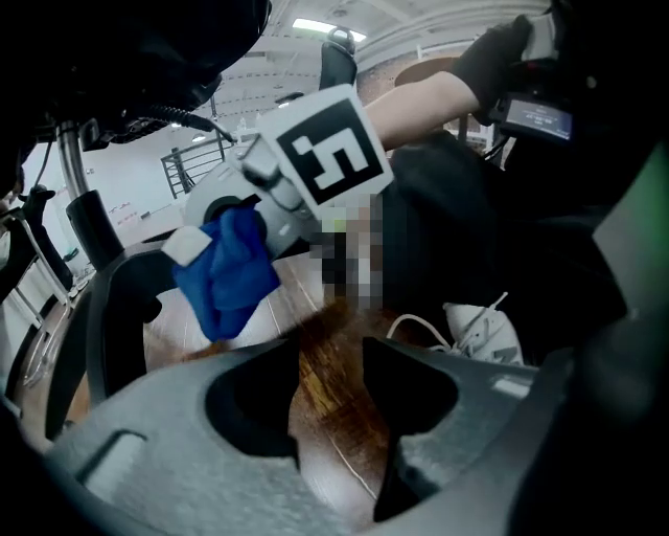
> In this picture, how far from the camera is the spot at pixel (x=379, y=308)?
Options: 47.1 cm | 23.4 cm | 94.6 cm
23.4 cm
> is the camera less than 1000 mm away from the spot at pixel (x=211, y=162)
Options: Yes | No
No
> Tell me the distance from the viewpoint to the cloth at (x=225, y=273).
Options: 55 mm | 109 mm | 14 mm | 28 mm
109 mm
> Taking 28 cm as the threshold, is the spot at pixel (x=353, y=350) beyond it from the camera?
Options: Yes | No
No
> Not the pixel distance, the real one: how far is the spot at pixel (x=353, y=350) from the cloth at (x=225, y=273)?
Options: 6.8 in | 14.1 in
6.8 in
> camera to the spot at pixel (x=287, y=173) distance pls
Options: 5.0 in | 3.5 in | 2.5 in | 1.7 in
3.5 in
